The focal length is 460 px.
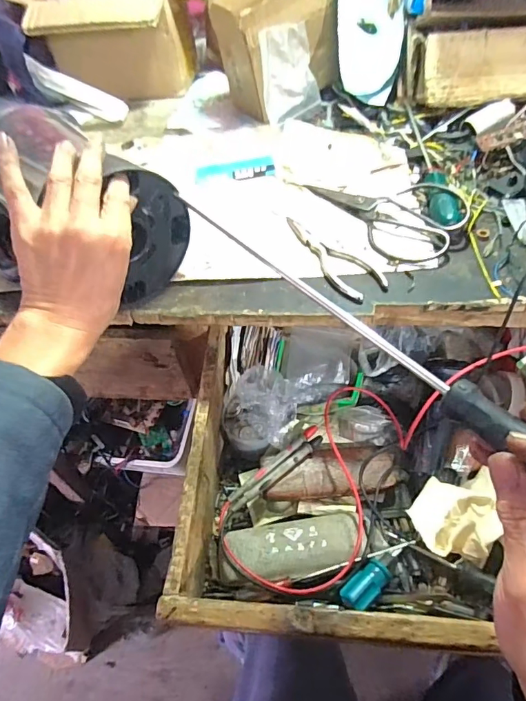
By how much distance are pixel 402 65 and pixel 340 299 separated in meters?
0.411

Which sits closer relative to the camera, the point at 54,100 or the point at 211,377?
the point at 211,377

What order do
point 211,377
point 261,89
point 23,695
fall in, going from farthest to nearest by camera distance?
point 23,695 > point 261,89 > point 211,377

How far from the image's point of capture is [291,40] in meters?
0.608

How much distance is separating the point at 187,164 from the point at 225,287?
26.6cm

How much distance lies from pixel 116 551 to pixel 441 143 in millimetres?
1065

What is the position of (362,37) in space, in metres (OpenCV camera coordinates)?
(0.169, -0.533, 0.796)

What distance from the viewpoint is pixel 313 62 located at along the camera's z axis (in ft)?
2.147

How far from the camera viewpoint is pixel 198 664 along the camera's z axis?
96.0 centimetres

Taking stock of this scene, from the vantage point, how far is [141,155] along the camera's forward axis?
686mm

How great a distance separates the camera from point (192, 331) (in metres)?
0.563

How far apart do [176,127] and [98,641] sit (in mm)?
1013

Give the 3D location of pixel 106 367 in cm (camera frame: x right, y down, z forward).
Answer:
(-20.3, 2.2, 59.6)

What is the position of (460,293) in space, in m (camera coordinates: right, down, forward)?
(0.188, -0.055, 0.445)

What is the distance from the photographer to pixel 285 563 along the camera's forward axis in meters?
0.455

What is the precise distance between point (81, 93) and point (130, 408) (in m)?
0.580

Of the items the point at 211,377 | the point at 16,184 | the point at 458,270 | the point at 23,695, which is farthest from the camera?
the point at 23,695

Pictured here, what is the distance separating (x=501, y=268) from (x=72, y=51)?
70.4 centimetres

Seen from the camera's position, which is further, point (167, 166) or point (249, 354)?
point (167, 166)

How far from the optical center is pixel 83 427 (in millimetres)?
1027

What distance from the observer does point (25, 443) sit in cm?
31.7

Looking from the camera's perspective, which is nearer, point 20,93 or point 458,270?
point 458,270

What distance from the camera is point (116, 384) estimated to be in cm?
62.3
